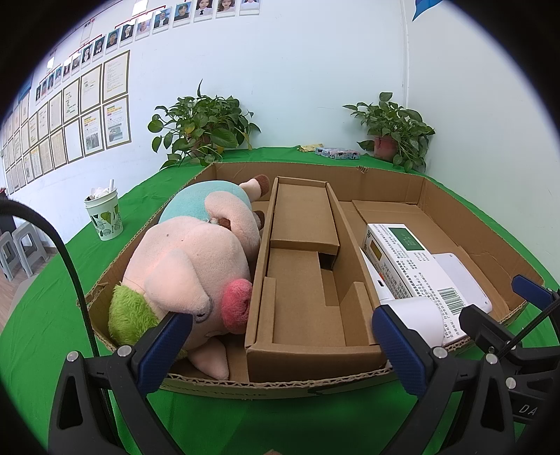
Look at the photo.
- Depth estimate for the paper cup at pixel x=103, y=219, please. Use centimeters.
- It's 27.1 centimeters away.
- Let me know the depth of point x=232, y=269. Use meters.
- About 0.131 meters from the camera.
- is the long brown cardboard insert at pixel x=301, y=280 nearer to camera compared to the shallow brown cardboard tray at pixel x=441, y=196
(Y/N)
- Y
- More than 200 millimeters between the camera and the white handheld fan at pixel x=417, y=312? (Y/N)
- N
